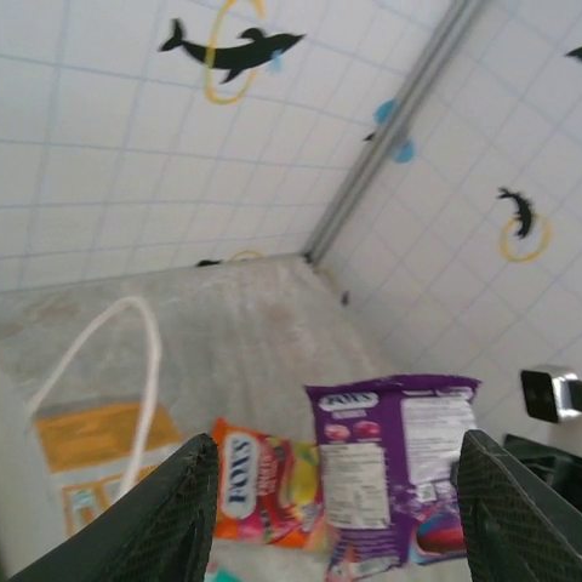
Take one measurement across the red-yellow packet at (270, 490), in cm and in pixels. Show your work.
Actual size ~ 11.7 cm
Edges: (269, 435), (271, 543)
Apparent size = sqrt((271 - 269)**2 + (543 - 435)**2) = 108 px
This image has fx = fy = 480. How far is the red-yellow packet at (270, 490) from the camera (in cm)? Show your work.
Depth = focal length * actual size / apparent size = 480 * 11.7 / 108 = 52.0 cm
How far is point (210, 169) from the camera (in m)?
0.648
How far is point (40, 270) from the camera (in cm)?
59.3
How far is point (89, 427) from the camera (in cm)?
46.1
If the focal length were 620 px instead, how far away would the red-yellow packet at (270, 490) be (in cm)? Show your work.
Depth = focal length * actual size / apparent size = 620 * 11.7 / 108 = 67.2 cm
